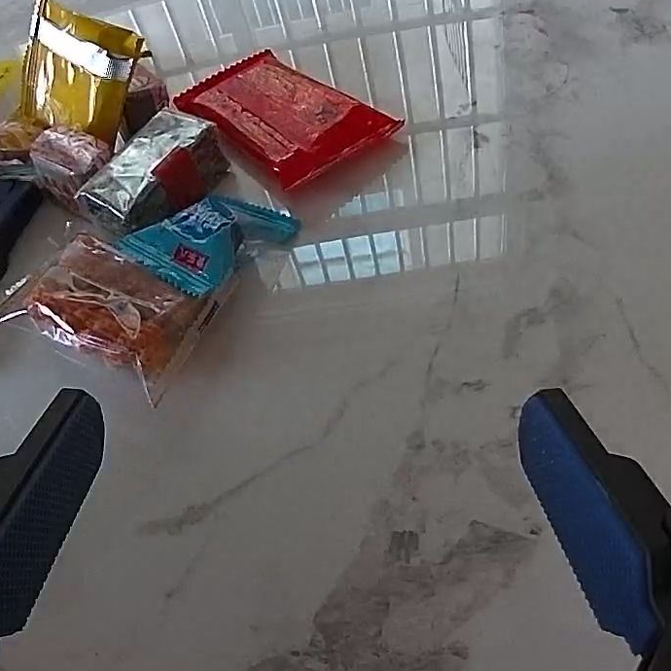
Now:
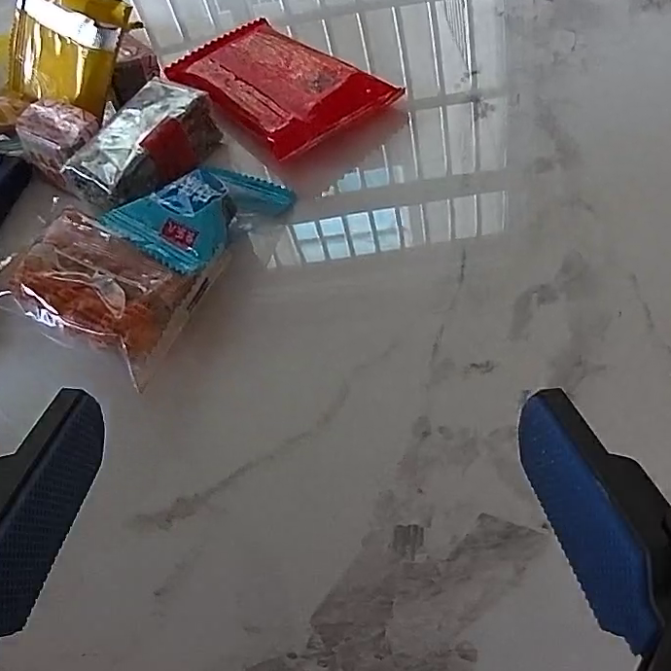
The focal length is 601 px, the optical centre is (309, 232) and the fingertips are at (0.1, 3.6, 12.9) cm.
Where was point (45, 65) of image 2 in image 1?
[57, 93]
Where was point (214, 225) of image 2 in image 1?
[223, 251]
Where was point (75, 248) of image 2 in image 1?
[90, 271]
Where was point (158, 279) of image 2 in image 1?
[170, 301]
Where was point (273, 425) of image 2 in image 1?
[278, 438]
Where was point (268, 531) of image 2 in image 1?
[272, 536]
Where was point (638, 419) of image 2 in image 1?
[623, 432]
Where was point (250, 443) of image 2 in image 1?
[255, 455]
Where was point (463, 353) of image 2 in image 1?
[456, 371]
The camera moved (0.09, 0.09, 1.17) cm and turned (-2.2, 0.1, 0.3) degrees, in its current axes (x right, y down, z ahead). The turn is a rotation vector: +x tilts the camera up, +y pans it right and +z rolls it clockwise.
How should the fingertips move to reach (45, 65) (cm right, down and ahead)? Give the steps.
In image 1: (57, 93)
Lens distortion: too large to triangulate
Estimated depth ≈ 27.3 cm
Right of the camera ≈ -13.3 cm
Down from the camera ≈ -8.4 cm
Offset = (right, down, depth) − fingertips = (-13.3, -8.4, 27.3) − (0.1, 3.6, 12.9) = (-13.4, -12.0, 14.4) cm
Would the fingertips close on that exact spot? no
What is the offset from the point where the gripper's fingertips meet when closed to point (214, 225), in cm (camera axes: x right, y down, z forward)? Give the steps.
In image 1: (223, 251)
Lens distortion: small
Without the rotation = (223, 251) rotated by (2.2, -0.1, -0.3) degrees = (222, 228)
Parallax in x = 222 − 214 = 8 px, too small to triangulate
Estimated depth ≈ 19.4 cm
Right of the camera = (x − centre x) × depth / focal length = (214 − 309) × 19.4 / 601 = -3.1 cm
Down from the camera = (y − centre y) × depth / focal length = (225 − 232) × 19.4 / 601 = -0.2 cm
Offset = (right, down, depth) − fingertips = (-3.1, -0.2, 19.4) − (0.1, 3.6, 12.9) = (-3.2, -3.8, 6.5) cm
Would the fingertips close on that exact spot? no
